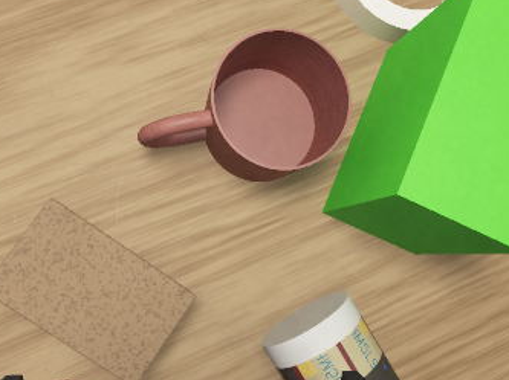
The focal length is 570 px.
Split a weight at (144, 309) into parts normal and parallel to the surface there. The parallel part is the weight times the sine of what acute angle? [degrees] 0 degrees
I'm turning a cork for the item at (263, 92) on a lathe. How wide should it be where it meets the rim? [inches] 3.0 inches
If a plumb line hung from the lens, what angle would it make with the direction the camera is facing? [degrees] 13 degrees
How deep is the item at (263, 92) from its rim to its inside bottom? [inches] 2.3 inches
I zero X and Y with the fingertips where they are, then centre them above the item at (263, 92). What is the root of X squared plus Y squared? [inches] 5.2 inches
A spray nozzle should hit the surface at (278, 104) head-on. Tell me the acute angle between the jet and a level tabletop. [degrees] 90 degrees
